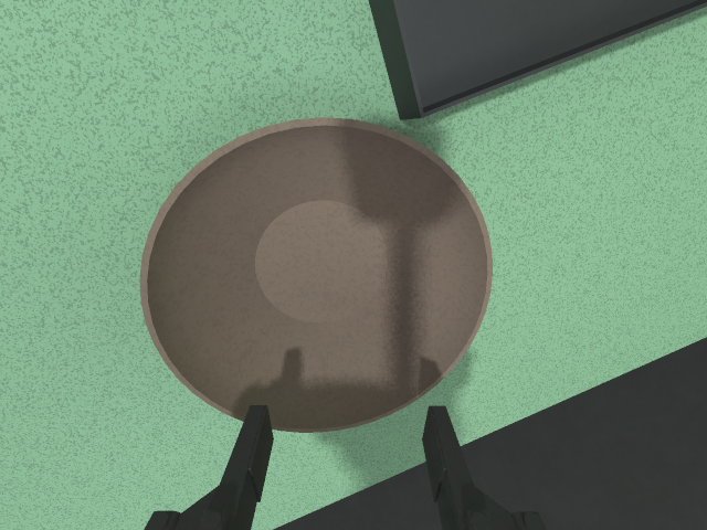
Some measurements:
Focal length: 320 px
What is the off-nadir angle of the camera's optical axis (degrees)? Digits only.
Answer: 25
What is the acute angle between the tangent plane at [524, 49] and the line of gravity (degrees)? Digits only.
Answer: 90
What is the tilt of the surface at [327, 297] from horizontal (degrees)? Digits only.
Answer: 0
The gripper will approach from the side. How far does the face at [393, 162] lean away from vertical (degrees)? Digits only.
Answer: 35
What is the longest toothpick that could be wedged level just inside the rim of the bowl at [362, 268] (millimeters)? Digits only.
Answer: 137
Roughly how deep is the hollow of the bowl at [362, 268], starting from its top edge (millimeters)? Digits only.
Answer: 43
